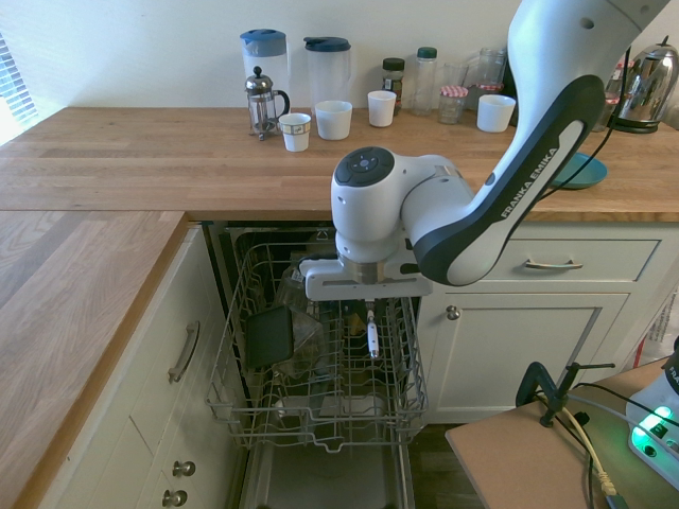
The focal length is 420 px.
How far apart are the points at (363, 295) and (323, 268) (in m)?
0.087
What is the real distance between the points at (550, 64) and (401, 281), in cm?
34.6
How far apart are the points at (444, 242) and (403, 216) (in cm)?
8.6
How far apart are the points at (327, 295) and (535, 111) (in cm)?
38.9
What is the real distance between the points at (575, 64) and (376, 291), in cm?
38.9
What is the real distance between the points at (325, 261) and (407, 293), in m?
0.142
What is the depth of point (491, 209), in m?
0.437
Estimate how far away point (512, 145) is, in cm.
42.1
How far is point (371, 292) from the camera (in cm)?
65.7
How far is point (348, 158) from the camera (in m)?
0.511
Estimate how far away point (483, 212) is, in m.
0.441
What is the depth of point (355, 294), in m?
0.661
